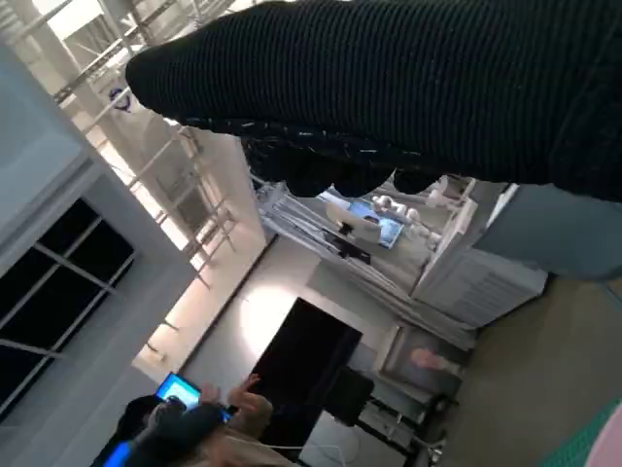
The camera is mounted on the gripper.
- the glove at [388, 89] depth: 7 cm
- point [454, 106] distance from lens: 6 cm
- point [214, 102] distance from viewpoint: 8 cm
